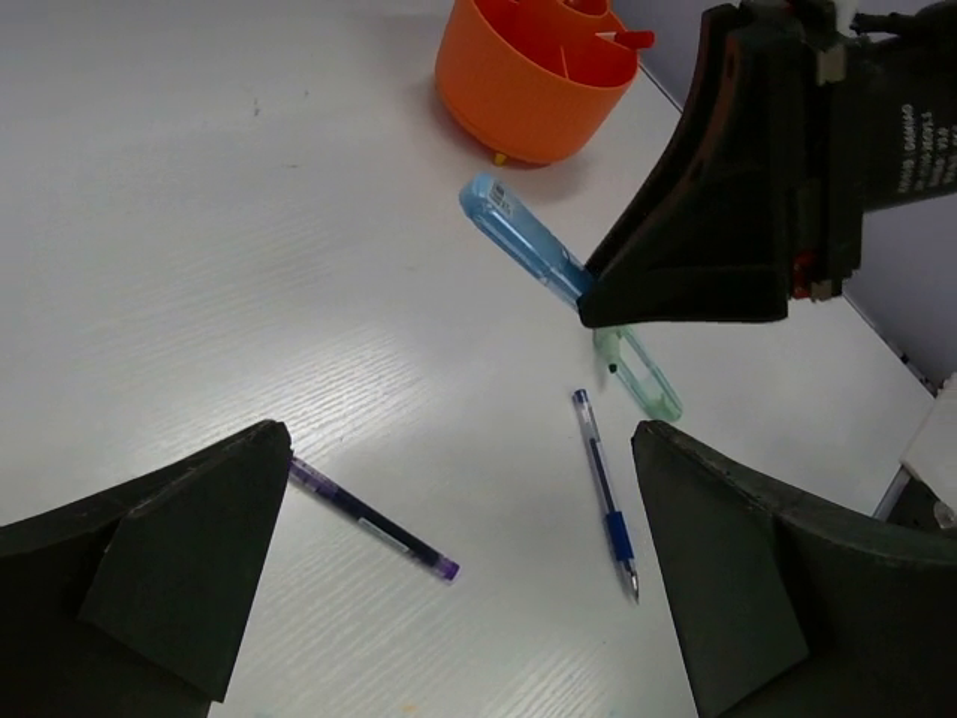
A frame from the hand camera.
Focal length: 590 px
The gripper tips — how far from the blue pen at pixel (619, 539) in centimetres?
The distance from the fingertips to the blue pen at pixel (619, 539) is 24.0 cm.

If the gripper moves 4 cm in the direction it points, is it still short of the marker at pixel (304, 474), or not?
yes

Tell me the sideways offset of the marker at pixel (304, 474) relative to the end effector. Give it in centimetres.
Relative to the jaws, the side-to-side position of the marker at pixel (304, 474) is 8.5 cm left.

